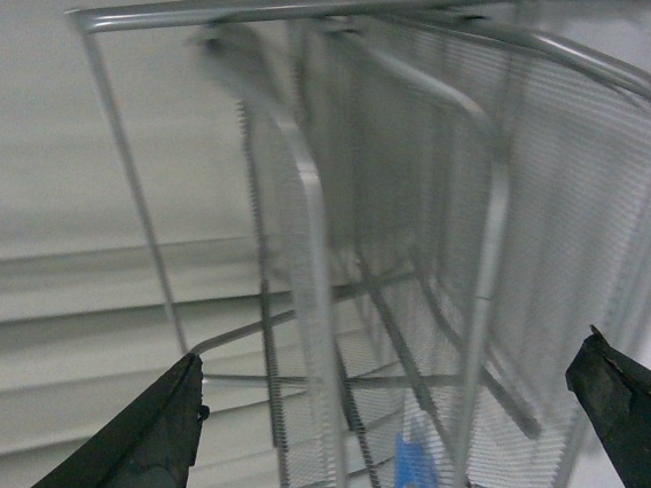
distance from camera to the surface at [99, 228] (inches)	18.2
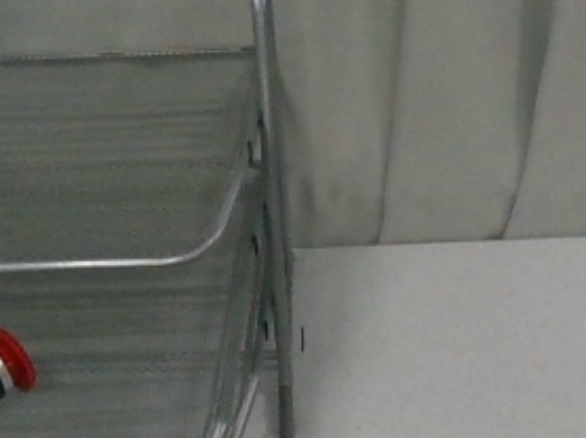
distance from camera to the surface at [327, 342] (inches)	24.2
